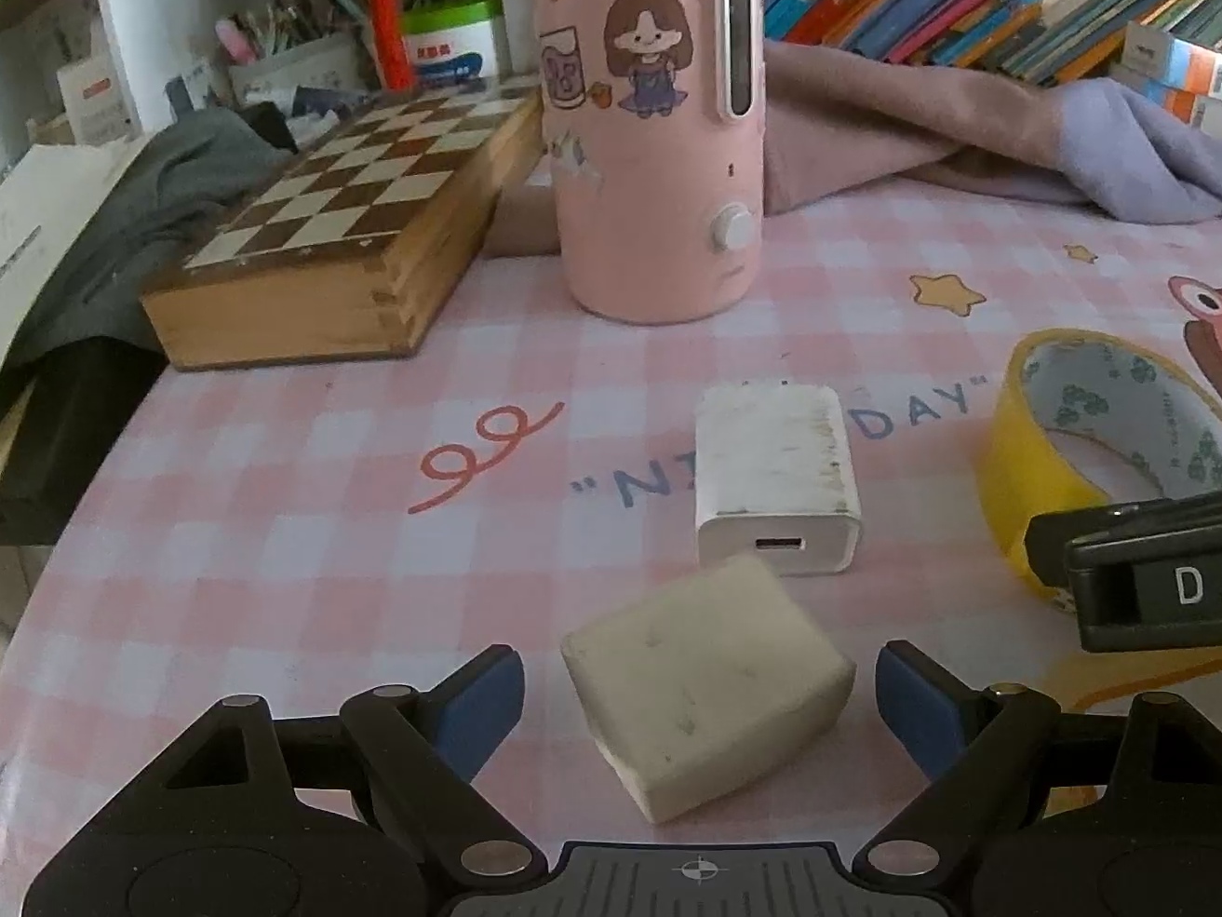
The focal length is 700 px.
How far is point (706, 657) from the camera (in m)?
0.143
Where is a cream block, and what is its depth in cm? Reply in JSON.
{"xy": [710, 693], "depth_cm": 13.8}
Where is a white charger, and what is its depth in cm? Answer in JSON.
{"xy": [775, 488], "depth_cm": 17.9}
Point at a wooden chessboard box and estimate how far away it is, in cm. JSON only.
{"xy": [347, 218], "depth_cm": 25.4}
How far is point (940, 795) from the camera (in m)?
0.070
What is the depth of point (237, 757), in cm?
7.7
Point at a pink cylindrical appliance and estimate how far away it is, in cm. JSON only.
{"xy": [654, 125], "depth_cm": 21.0}
